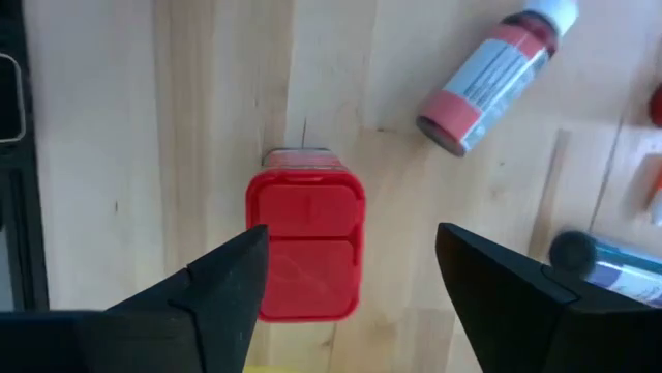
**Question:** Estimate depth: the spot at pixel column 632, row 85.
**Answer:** 0.217 m

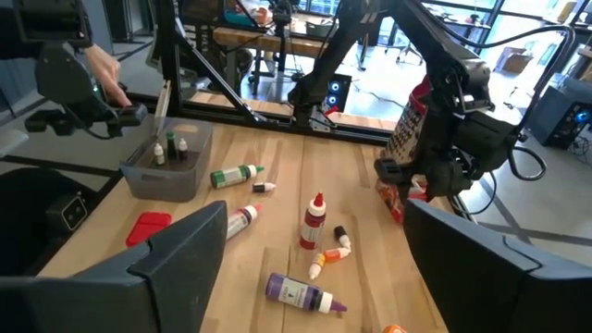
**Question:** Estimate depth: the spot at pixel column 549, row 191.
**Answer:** 2.294 m

